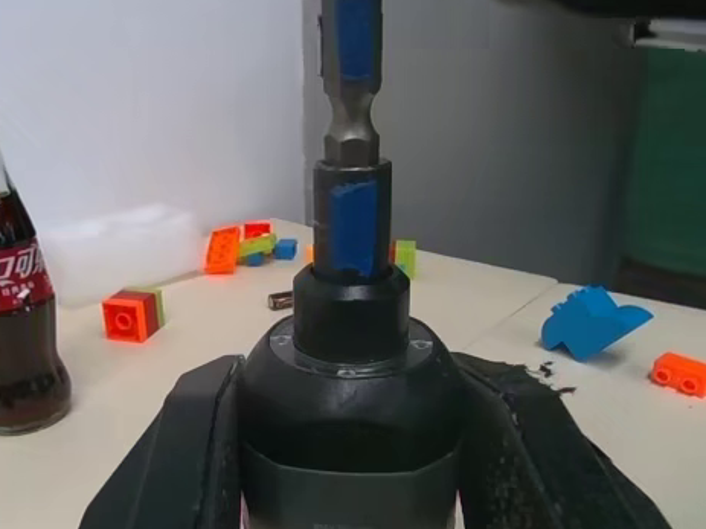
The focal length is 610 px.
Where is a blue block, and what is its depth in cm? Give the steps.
Pixel: (587, 323)
Opposite edges: (574, 293), (608, 346)
Apparent span = √((608 - 574)² + (346 - 293)²) = 63 px
Actual span ≈ 4.2 cm
Distance = focal length × actual span / apparent span = 610 × 4.2 / 63 = 40.7 cm
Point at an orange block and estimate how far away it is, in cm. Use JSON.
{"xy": [693, 377], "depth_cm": 37.8}
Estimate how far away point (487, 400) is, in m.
0.079
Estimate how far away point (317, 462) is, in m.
0.078
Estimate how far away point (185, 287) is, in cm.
60.0
